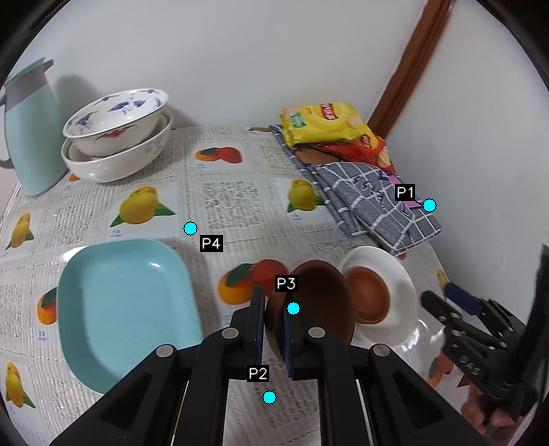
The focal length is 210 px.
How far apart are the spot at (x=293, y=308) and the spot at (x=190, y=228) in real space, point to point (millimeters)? 192 mm
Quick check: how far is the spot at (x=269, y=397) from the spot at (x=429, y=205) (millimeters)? 601 mm
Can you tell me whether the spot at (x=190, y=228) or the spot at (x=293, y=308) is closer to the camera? the spot at (x=293, y=308)
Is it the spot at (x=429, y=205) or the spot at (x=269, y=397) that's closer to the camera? the spot at (x=269, y=397)
